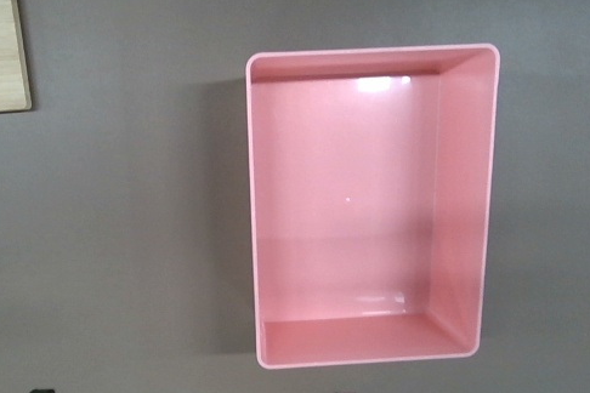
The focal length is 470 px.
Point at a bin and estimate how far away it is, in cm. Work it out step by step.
Position in the image: (373, 357)
Endpoints: (372, 50), (383, 360)
Size in the image = sqrt((383 - 372)^2 + (360 - 50)^2) = 310 px
Real size ≈ 32.1 cm
Distance = focal length * real size / size in the image = 470 * 32.1 / 310 = 48.7 cm
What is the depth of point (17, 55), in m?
0.511
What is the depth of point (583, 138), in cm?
55.7
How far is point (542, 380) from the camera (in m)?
0.621
